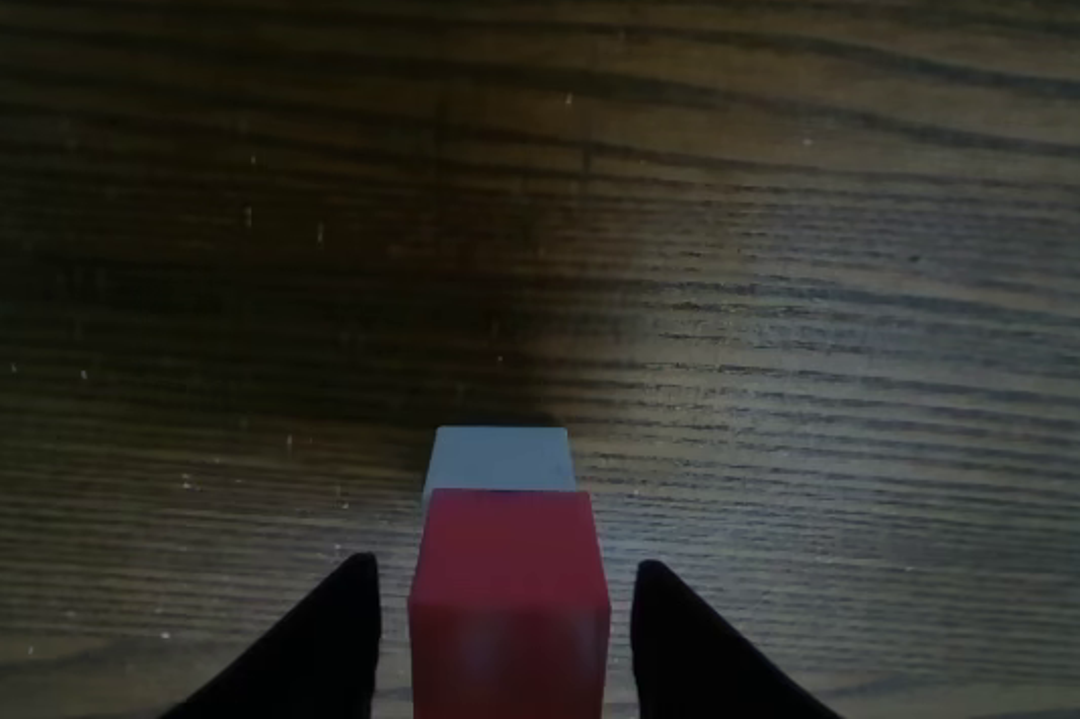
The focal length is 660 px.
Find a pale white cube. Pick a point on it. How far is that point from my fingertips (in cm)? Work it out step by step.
Where the fingertips would meet: at (497, 599), depth ≈ 9.6 cm
Pale white cube: at (501, 460), depth ≈ 11.8 cm
Ahead = object depth - fingertip depth = 11.8 - 9.6 = 2.2 cm
Right of the fingertips ≈ 0.1 cm
Down from the fingertips ≈ -1.7 cm
Straight-line distance = sqrt(ahead^2 + right^2 + down^2) = sqrt(2.2^2 + 0.1^2 + (-1.7)^2) = 2.8 cm
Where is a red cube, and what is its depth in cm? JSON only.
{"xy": [507, 602], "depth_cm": 8.3}
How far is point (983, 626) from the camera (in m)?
0.147
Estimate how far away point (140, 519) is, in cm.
14.0
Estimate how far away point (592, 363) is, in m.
0.127
